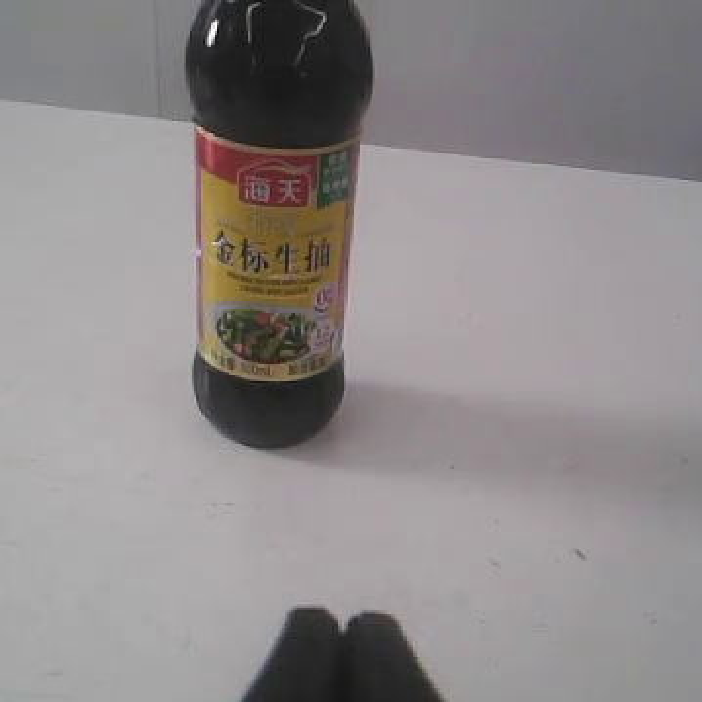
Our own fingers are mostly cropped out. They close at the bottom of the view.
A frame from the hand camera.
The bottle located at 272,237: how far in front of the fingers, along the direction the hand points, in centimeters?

24.1 cm

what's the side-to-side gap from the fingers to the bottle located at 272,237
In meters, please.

0.021 m left

